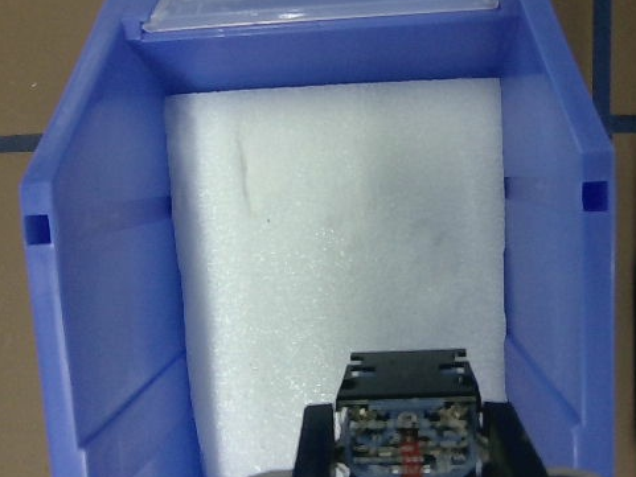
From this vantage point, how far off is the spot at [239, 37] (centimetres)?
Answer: About 28.3 centimetres
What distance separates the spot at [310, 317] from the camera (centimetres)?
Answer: About 32.8 centimetres
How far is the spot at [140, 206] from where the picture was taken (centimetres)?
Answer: About 29.8 centimetres
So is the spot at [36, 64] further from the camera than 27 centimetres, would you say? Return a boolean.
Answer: True
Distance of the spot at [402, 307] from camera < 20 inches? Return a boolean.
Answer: True
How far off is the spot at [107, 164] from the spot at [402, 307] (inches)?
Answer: About 6.3 inches
